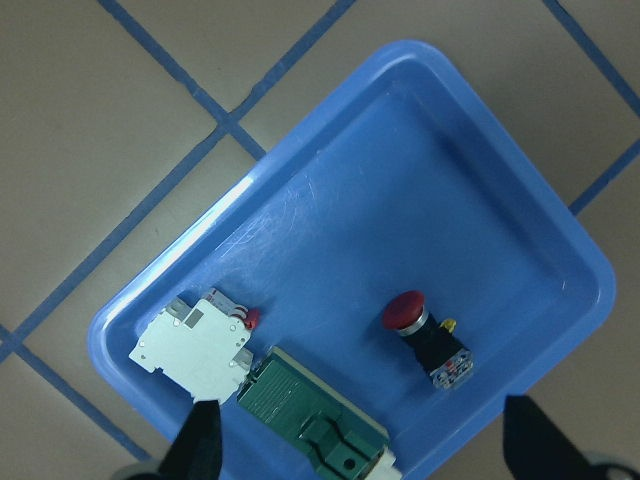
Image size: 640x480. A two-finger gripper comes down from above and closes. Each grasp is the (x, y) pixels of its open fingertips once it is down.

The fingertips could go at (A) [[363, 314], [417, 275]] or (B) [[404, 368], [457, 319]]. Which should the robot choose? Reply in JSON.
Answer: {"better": "B", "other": "slips"}

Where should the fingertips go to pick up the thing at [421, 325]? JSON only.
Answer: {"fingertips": [[397, 356], [452, 313]]}

